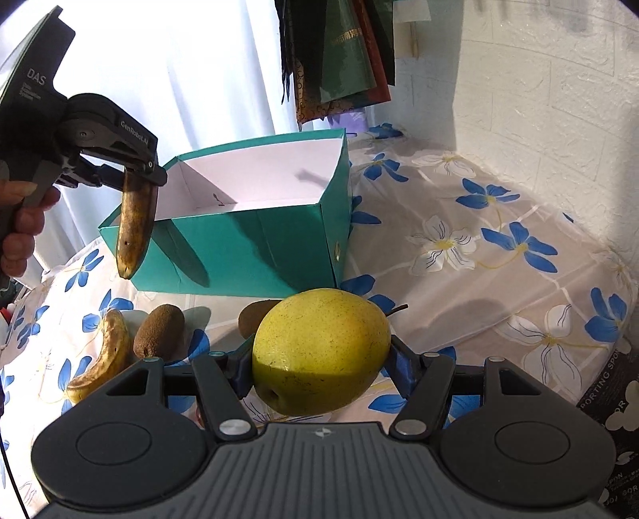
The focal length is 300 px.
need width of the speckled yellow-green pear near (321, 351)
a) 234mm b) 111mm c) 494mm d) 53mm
d) 53mm
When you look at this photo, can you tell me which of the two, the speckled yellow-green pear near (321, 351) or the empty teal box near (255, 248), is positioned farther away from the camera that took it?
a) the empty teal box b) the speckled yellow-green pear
a) the empty teal box
